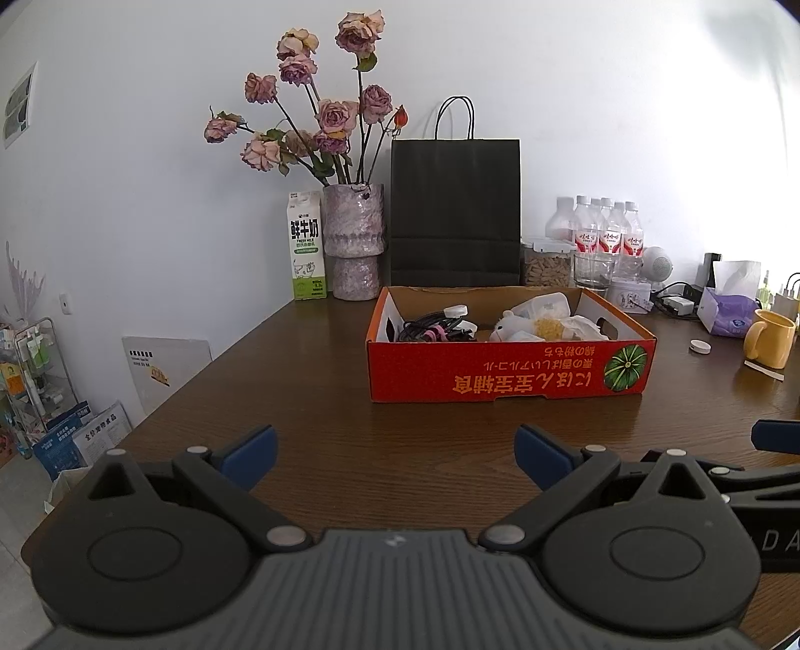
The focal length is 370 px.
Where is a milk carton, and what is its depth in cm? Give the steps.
Pixel: (306, 245)
Edges: (289, 247), (322, 244)
Size in the image = sqrt((322 - 289)^2 + (247 - 244)^2) = 33 px
Actual size: about 7.1 cm
Depth = focal length * actual size / size in the image = 370 * 7.1 / 33 = 79.6 cm
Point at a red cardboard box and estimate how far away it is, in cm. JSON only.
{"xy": [509, 373], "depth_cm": 37.2}
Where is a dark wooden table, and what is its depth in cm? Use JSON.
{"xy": [325, 450], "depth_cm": 32.7}
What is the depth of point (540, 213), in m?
0.76
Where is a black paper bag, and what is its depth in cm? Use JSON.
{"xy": [455, 210], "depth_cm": 68.5}
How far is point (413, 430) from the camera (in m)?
0.35
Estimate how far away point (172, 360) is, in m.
1.06
